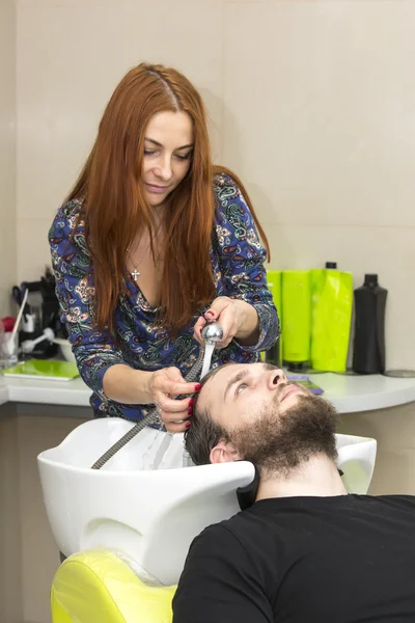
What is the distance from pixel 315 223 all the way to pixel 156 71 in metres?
0.95

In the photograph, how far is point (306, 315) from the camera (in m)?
2.54

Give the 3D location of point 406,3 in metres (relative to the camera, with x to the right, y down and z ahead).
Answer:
(0.56, -0.86, 2.46)

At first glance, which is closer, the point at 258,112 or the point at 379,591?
the point at 379,591

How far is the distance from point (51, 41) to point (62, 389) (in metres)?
1.06

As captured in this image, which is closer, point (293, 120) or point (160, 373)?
point (160, 373)

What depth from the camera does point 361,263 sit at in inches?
101

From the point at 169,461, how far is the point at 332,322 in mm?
944

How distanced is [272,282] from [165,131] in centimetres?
90

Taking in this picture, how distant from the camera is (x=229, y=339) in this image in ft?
5.44

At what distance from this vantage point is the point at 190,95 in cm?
175

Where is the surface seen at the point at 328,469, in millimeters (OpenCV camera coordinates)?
(204, 268, 1491)

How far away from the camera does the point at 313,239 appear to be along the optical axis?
2.59 m

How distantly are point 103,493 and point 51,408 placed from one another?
41.0 inches

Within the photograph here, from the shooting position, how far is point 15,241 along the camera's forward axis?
2730 millimetres

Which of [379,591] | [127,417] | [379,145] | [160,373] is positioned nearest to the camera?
[379,591]

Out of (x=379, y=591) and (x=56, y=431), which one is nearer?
(x=379, y=591)

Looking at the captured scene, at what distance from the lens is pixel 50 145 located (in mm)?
2680

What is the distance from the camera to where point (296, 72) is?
254 centimetres

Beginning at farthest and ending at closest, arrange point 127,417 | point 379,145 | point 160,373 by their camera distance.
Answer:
point 379,145 > point 127,417 > point 160,373

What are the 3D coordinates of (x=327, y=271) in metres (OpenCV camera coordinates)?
(0.34, -0.11, 2.54)

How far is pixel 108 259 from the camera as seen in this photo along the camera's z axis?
5.96 ft

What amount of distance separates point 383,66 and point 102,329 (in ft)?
3.98
